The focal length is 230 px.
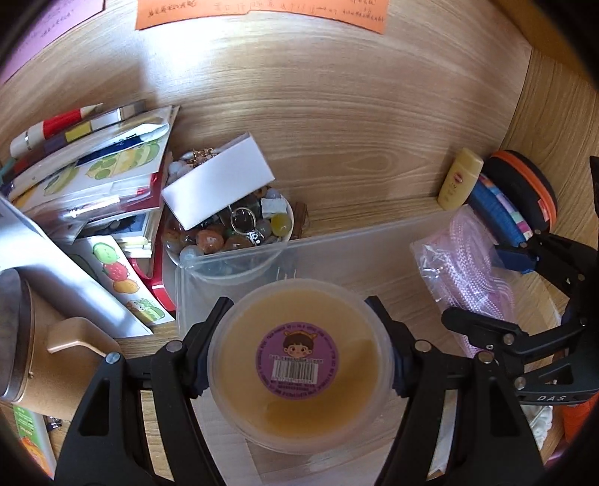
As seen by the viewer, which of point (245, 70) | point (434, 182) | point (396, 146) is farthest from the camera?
point (434, 182)

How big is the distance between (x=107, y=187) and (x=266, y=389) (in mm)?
107

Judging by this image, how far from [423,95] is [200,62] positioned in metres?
0.228

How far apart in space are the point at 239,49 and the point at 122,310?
212 millimetres

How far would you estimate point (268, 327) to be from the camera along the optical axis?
0.255 feet

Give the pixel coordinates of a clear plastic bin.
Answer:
(337, 246)

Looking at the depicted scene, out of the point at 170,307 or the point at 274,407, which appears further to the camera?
the point at 170,307

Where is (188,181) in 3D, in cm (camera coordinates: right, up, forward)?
(-6.9, 3.7, 12.8)

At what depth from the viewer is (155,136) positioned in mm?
99

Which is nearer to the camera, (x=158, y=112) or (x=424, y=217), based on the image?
(x=158, y=112)

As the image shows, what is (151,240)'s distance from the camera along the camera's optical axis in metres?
0.112

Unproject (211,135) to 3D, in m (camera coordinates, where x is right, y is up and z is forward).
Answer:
(-0.077, 0.092, 0.175)

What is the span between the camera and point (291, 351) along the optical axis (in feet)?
0.240

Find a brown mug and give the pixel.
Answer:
[45,351]

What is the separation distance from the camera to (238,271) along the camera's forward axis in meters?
0.146

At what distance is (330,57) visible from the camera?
0.149 metres

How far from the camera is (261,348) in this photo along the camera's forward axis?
73mm

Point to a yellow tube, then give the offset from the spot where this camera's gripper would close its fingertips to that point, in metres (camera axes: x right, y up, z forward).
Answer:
(458, 179), offset (0.227, 0.123, 0.131)

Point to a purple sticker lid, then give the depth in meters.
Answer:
(299, 362), 0.071 meters

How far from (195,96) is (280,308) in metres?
0.173

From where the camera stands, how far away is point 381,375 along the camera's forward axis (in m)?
0.066

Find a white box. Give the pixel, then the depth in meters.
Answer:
(217, 186), 0.136 meters
